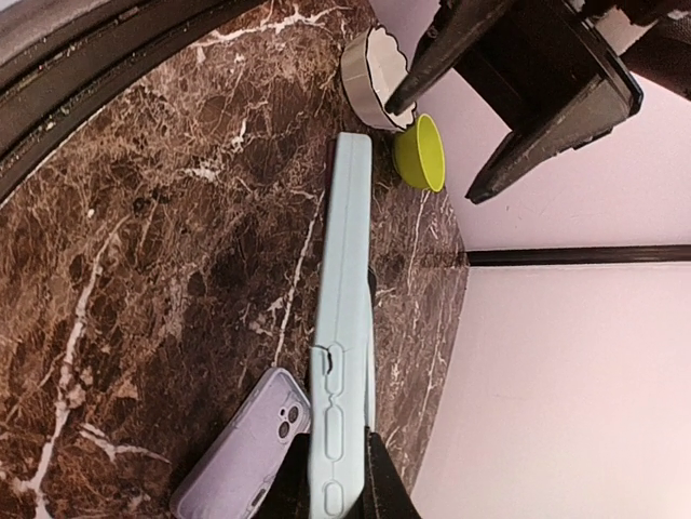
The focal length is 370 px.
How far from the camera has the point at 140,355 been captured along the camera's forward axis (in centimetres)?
20.1

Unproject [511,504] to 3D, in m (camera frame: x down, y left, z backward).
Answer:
(0.434, -0.313, -0.507)

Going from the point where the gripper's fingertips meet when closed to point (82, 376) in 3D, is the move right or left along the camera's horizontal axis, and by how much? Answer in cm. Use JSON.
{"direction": "left", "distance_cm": 14.2}

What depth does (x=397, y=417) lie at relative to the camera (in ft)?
1.666

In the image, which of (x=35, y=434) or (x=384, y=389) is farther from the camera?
(x=384, y=389)

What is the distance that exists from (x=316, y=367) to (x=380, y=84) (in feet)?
1.516

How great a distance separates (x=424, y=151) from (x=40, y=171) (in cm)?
50.3

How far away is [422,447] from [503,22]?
0.659 metres

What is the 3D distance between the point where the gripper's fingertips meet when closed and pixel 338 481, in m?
0.030

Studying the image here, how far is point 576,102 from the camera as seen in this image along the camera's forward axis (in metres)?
0.109

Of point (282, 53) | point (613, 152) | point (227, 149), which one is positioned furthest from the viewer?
point (613, 152)

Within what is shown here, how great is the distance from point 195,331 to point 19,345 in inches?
4.70

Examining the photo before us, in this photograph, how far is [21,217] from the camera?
14.2 centimetres

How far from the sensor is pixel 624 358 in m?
0.570

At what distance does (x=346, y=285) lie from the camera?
0.291 feet

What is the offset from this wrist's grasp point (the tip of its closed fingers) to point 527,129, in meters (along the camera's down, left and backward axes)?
(-0.113, -0.089, -0.056)

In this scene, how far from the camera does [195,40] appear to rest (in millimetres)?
231

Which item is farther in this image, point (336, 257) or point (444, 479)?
point (444, 479)

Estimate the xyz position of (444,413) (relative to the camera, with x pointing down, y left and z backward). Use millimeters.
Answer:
(312, -222, -687)

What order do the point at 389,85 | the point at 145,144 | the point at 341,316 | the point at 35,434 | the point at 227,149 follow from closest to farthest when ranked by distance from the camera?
1. the point at 341,316
2. the point at 35,434
3. the point at 145,144
4. the point at 227,149
5. the point at 389,85

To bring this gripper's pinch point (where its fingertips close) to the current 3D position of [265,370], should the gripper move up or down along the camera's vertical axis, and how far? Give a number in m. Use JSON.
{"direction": "down", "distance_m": 0.039}

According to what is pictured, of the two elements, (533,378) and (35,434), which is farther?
(533,378)

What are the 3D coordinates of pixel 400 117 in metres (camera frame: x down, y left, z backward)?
(-0.179, -0.082, -0.439)

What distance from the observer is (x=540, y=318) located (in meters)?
0.726

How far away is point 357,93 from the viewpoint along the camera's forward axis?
38.9 centimetres

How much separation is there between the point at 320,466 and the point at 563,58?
0.169 m

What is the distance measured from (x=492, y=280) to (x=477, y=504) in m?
0.517
